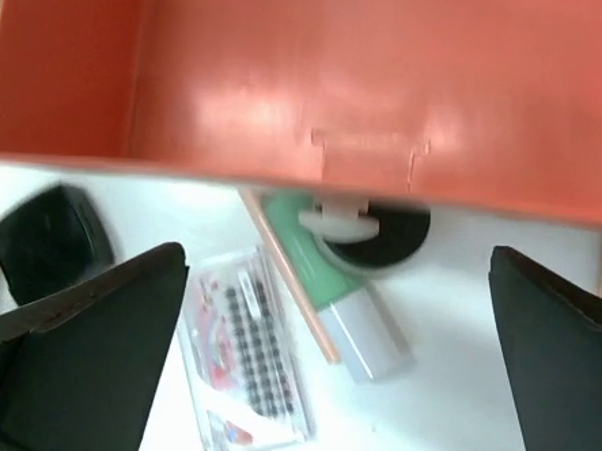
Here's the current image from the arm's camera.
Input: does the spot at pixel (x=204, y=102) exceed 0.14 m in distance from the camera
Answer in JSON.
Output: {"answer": true}
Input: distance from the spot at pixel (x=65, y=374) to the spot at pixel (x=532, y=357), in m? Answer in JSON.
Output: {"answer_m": 0.090}
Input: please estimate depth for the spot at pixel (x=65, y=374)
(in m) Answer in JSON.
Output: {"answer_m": 0.096}
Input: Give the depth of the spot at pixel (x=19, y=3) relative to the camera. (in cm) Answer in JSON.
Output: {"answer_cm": 14.7}
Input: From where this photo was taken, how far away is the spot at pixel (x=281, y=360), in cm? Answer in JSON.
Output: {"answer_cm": 32.6}
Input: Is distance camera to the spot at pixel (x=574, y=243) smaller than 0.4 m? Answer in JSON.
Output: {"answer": true}
